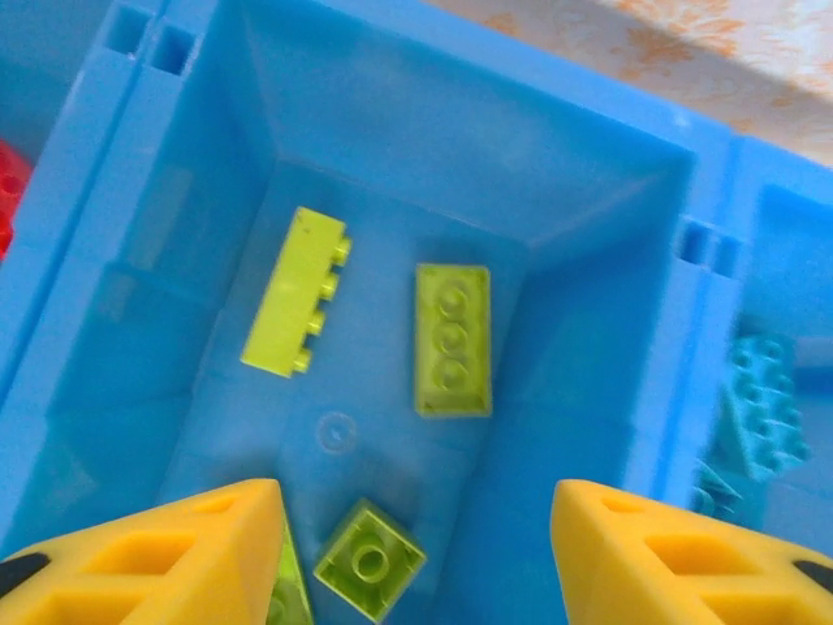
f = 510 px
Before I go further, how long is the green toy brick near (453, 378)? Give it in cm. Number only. 6.5
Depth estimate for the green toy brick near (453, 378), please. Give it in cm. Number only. 22.0
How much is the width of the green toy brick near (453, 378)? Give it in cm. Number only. 3.2
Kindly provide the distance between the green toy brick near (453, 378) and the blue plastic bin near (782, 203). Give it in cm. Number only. 13.0
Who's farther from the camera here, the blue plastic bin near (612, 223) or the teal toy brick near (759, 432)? teal toy brick
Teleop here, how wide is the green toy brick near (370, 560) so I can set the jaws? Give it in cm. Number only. 3.4
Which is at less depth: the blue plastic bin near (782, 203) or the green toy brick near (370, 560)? blue plastic bin
